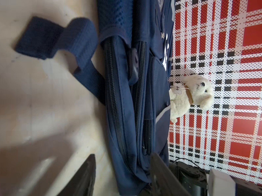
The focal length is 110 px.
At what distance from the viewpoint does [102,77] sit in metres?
0.125

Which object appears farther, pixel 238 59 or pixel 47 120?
pixel 238 59

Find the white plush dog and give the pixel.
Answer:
(190, 97)

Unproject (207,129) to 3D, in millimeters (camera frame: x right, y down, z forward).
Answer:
(398, 155, 619)

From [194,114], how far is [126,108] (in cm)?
61.3

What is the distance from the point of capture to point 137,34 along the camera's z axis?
0.398 ft

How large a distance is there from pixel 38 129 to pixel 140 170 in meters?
0.136

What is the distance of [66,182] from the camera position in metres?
0.089

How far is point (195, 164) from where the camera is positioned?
68.2cm

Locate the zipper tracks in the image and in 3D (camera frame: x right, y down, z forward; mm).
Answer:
(113, 94), at (-18, -3, 113)

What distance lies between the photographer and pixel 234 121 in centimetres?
56.4

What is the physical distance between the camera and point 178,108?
1.731 feet

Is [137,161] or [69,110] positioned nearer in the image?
[69,110]

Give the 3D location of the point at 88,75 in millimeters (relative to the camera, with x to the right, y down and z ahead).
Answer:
(-42, -20, 103)

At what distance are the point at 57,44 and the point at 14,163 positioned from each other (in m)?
0.068

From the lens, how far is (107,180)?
0.477 ft

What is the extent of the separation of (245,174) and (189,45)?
669mm

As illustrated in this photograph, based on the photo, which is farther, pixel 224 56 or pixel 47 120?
pixel 224 56

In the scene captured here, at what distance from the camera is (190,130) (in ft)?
2.139
